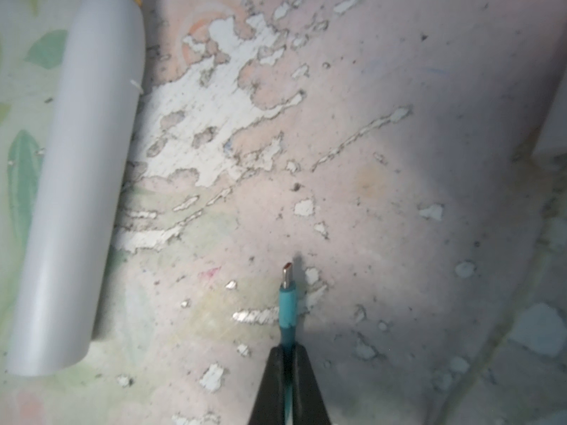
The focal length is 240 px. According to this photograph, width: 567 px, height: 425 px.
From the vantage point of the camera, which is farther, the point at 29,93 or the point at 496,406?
the point at 29,93

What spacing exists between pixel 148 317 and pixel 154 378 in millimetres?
25

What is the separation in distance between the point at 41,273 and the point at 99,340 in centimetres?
3.8

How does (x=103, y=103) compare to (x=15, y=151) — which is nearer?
(x=103, y=103)

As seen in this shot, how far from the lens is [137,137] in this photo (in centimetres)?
10.6

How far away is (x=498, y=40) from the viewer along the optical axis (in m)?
0.089

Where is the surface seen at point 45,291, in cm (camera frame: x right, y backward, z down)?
(-8.9, -8.9, 2.8)

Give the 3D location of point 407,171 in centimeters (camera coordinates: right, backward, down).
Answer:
(4.7, -9.2, -1.4)

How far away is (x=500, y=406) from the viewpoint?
0.085 m

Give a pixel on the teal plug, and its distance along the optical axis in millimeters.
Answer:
[286, 298], 90 millimeters

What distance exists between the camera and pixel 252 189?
0.099 m

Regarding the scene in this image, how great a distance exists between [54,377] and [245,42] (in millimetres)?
165

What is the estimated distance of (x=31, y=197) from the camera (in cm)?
11.2

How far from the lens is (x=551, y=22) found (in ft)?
0.285

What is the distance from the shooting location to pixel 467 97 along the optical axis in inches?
3.53

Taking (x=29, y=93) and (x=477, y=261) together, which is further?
(x=29, y=93)

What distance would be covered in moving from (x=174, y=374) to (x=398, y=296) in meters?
0.098

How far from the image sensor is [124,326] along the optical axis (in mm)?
105
